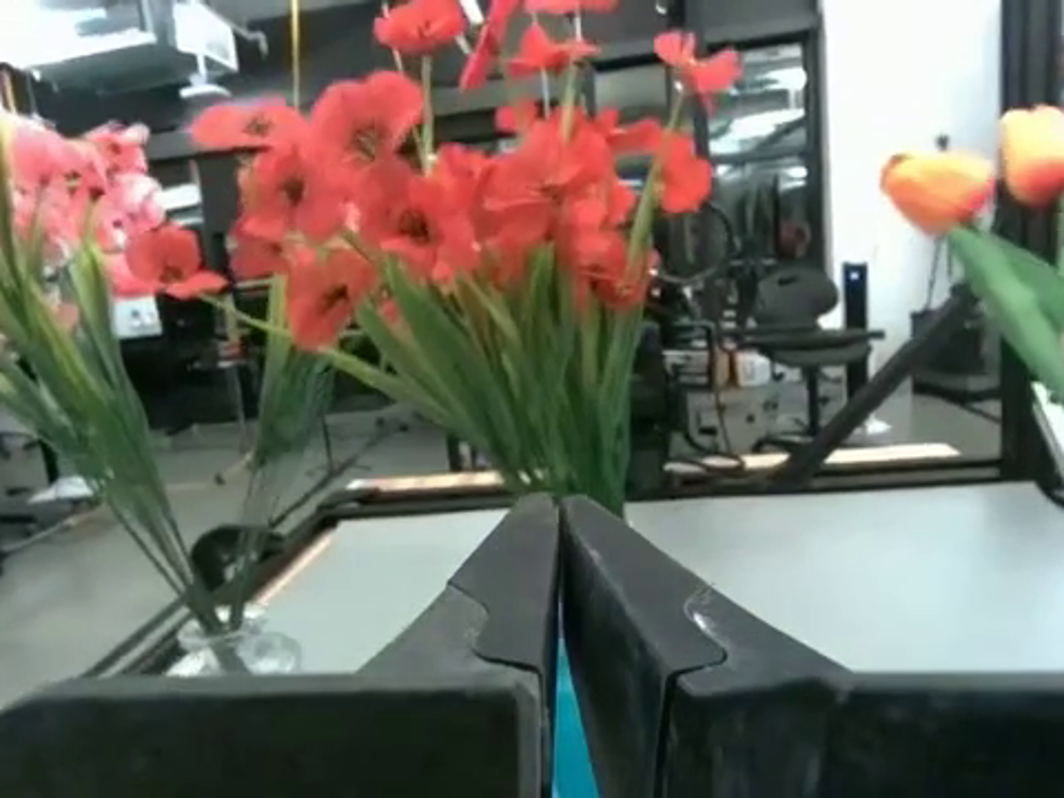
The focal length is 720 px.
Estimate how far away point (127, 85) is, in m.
4.300
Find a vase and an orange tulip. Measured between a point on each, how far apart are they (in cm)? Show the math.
Vase: pixel (247, 650), depth ≈ 37.3 cm
Orange tulip: pixel (1049, 147), depth ≈ 33.4 cm
Offset across the image ≈ 46.2 cm
Depth offset = 37.3 − 33.4 = 3.9 cm
Total distance = √(offset across the image² + depth offset²) = √(46.2² + 3.9²) = 46.4 cm
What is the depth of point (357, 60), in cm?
462.9
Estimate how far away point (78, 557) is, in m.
3.494
